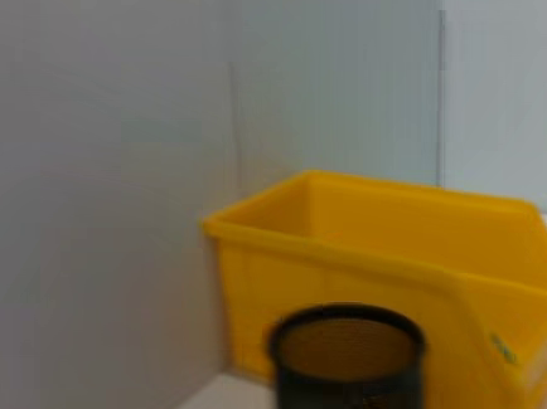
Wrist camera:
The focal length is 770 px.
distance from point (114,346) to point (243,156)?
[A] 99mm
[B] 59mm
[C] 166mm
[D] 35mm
C
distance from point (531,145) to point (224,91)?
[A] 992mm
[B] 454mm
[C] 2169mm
B
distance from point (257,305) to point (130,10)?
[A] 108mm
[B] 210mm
B
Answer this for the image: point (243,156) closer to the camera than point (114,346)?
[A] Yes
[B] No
B
